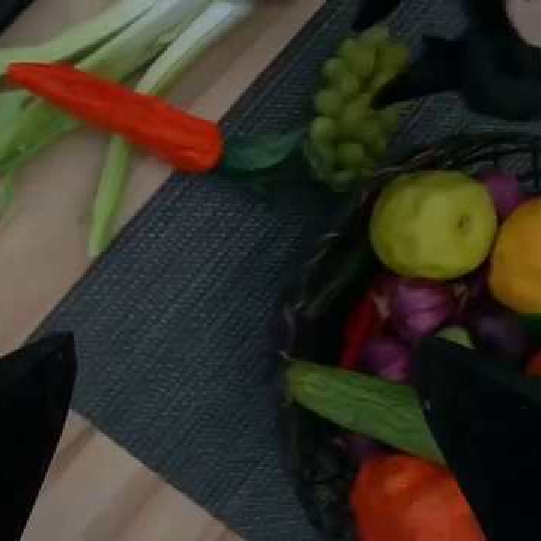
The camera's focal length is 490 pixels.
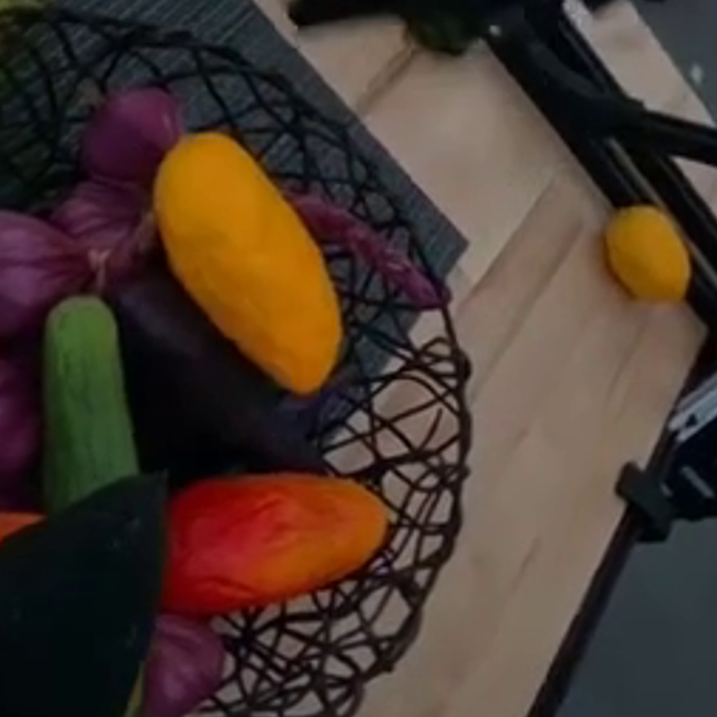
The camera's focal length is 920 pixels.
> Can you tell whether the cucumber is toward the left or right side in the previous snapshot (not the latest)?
right
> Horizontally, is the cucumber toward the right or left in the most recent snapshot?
left
